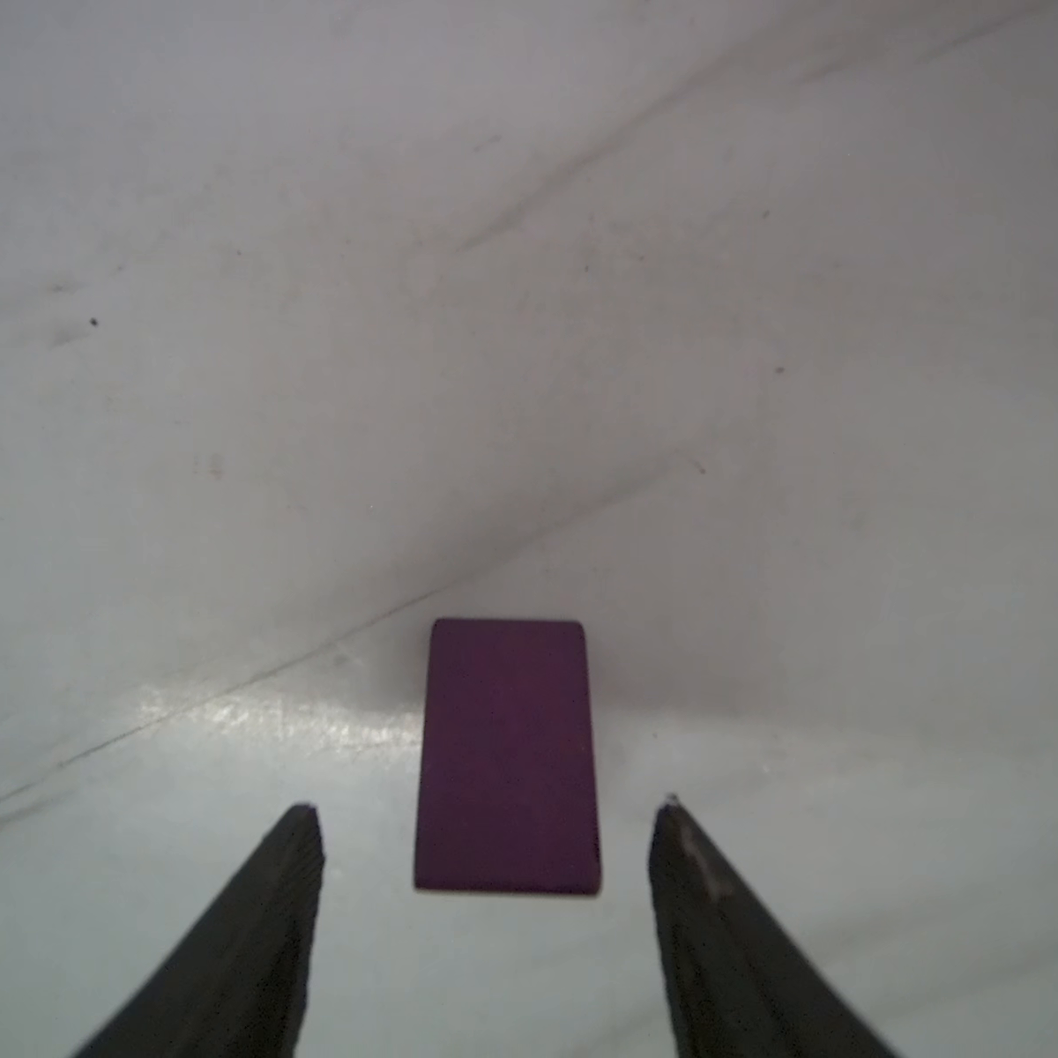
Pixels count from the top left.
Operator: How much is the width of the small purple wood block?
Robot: About 2.9 cm.
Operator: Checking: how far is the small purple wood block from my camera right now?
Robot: About 9.5 cm.
